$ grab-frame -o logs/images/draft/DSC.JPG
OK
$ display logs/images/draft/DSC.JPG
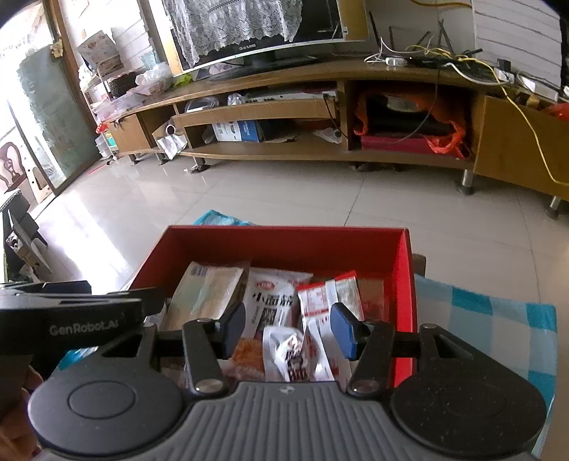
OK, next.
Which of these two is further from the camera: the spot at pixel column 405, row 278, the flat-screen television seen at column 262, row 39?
the flat-screen television seen at column 262, row 39

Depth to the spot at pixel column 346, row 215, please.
76.4 centimetres

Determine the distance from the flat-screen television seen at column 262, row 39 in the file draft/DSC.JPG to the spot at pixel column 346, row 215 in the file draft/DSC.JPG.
72.3 centimetres

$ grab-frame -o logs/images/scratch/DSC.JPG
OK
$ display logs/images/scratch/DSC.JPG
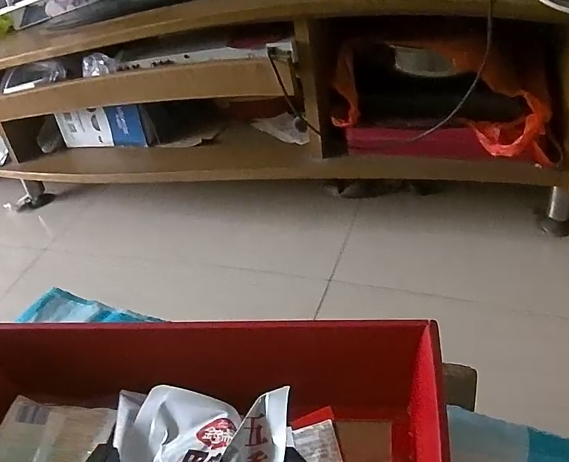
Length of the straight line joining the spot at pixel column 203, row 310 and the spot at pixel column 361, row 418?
52.2 centimetres

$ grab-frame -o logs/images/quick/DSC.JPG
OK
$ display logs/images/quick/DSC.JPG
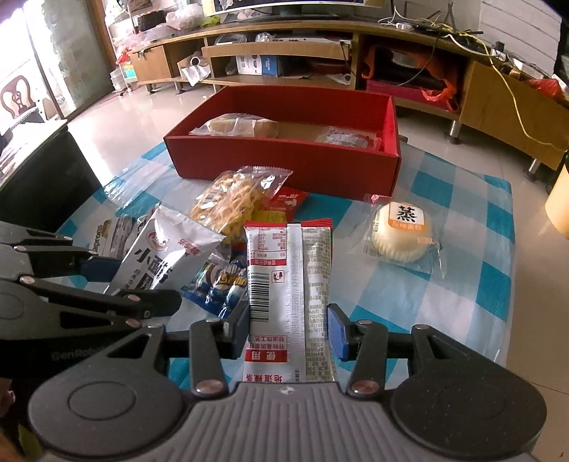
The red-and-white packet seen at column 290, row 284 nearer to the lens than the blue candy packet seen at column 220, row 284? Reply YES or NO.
YES

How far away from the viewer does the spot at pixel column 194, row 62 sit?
110.1 centimetres

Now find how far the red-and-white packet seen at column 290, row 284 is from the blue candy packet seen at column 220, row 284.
10.2 centimetres

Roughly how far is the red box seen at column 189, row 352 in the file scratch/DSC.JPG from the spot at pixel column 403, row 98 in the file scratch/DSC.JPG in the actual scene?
62.0 centimetres

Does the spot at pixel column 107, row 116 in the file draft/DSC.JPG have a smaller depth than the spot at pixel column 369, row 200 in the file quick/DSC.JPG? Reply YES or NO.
NO

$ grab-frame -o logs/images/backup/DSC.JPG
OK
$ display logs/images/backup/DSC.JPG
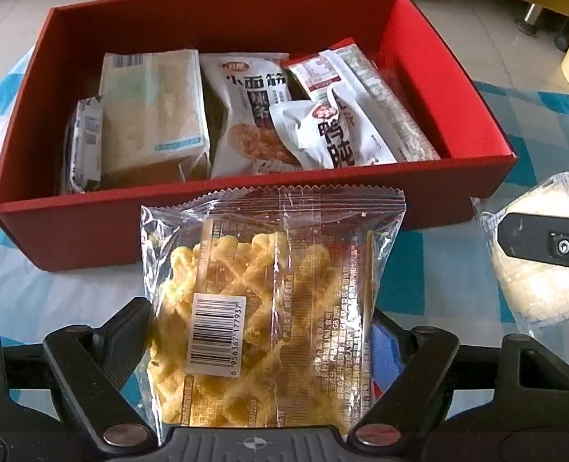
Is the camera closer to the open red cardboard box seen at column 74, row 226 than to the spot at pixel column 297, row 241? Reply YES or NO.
NO

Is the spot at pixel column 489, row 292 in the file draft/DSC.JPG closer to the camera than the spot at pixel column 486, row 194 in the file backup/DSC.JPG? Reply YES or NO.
NO

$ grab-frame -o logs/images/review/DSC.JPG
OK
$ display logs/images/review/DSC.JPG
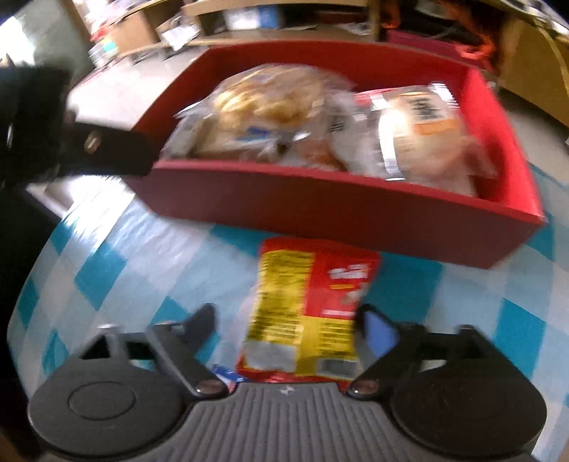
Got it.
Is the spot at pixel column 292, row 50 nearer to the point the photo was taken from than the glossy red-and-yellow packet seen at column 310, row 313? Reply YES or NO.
NO

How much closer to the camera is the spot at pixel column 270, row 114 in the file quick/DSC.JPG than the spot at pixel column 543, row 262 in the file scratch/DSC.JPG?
35.3 centimetres

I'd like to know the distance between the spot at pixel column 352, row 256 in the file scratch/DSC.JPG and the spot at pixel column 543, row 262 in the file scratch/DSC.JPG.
31.9 centimetres

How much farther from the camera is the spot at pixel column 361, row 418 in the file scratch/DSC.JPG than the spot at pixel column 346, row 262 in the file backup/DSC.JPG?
14.0 centimetres

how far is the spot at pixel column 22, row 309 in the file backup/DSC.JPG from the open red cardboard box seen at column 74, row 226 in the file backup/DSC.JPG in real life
7.5 centimetres

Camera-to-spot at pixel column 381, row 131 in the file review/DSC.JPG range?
14.4 centimetres

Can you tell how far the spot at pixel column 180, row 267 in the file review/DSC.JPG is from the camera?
18.7 centimetres

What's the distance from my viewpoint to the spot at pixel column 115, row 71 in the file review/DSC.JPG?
124.9 centimetres

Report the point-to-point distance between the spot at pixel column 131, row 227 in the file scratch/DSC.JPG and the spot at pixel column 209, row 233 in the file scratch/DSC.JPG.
17.4 centimetres

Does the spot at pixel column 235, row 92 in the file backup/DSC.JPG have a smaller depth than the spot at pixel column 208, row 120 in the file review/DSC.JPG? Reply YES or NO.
NO

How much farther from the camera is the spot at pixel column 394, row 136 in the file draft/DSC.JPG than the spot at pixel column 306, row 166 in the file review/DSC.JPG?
51.8 centimetres

